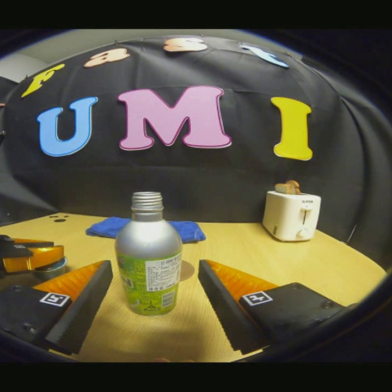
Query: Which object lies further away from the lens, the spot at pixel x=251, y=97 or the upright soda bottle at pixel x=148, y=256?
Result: the spot at pixel x=251, y=97
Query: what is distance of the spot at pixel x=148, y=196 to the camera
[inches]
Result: about 6.6 in
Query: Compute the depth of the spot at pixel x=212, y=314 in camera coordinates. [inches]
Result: about 7.5 in
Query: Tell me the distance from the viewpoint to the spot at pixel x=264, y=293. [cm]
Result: about 8.2 cm
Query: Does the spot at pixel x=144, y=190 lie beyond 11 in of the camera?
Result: yes
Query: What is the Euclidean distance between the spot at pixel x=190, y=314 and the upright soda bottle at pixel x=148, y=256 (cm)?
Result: about 12.6 cm
